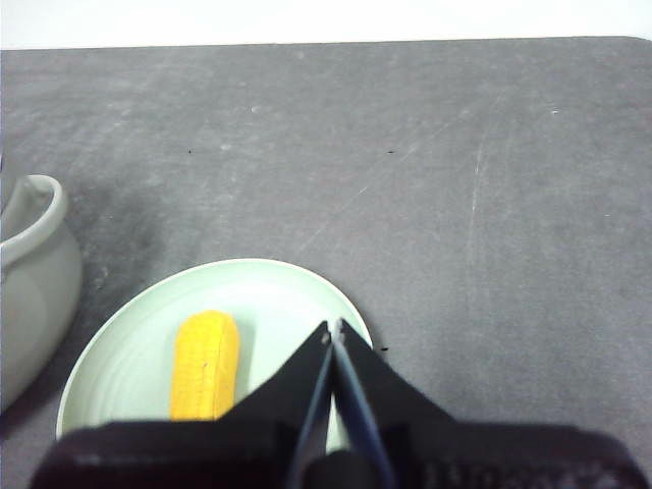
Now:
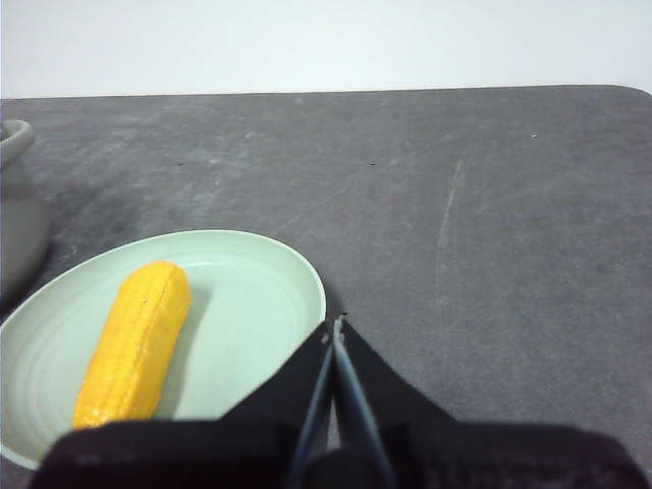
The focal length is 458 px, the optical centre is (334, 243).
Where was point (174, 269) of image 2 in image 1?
[224, 320]
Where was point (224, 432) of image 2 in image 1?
on the gripper
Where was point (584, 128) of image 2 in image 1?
[604, 102]
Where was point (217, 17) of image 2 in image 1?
out of view
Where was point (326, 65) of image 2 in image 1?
[329, 13]
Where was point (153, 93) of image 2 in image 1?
[138, 44]
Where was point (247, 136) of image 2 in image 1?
[253, 110]
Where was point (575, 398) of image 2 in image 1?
hidden
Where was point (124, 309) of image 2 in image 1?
[188, 374]
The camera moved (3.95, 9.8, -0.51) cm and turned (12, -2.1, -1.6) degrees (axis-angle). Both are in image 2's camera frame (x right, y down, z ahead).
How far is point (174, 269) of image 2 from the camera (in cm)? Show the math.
In image 1: (224, 320)
Lens distortion: small
With the camera's turn undone = (224, 320) rotated by (-12, 2.1, 1.6) degrees = (232, 420)
Disparity in y = 420 − 269 = 151 px
Pixels from centre = 420 − 243 = 177 px
Depth = (focal length × move down − pixels from centre × move ahead) / disparity = (458 × 9.8 − 177 × (-0.51)) / 151 = (4488.4 − (-90.27)) / 151 = 4578.67 / 151 = 30.3 cm
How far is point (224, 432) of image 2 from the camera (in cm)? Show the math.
In image 1: it moves with the camera, so can't triangulate
Depth ≈ 5.6 cm
